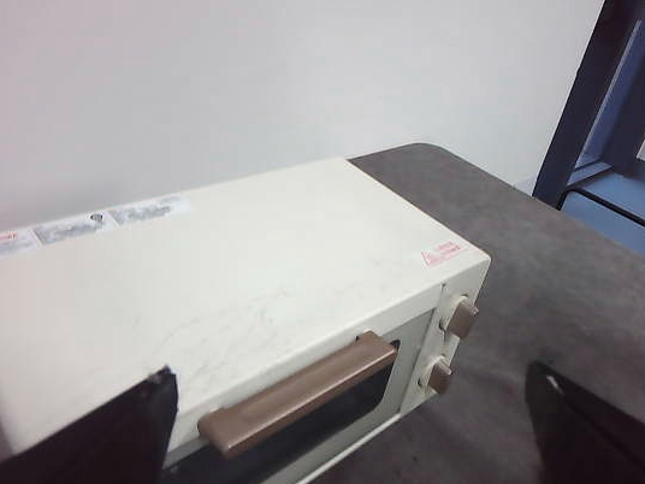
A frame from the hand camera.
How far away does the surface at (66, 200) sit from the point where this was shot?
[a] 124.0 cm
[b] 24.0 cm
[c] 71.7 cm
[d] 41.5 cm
c
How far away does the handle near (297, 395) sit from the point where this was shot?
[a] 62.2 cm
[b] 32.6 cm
b
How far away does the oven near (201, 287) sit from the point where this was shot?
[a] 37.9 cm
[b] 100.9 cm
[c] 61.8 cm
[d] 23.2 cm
a
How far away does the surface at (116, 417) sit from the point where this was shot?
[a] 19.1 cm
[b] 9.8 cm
b
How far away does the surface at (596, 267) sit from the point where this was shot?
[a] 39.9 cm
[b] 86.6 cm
b
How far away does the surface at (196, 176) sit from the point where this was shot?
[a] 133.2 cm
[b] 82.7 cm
b
